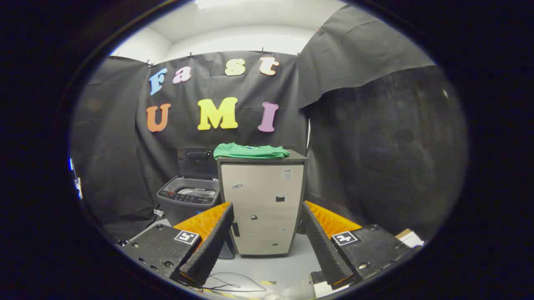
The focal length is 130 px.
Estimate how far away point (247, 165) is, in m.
0.54
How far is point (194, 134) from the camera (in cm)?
102.7
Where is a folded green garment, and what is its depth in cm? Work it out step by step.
Location: (250, 151)
Edges: (213, 151), (287, 150)
Apparent span = √((287 − 213)² + (151 − 150)²) = 74 px
Actual span ≈ 35.1 cm
Distance from the camera = focal length × actual span / apparent span = 130 × 35.1 / 74 = 61.7 cm
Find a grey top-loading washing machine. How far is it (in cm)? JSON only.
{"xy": [188, 196], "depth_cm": 58.5}
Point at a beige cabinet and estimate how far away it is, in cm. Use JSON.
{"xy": [262, 208], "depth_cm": 58.1}
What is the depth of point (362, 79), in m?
0.42
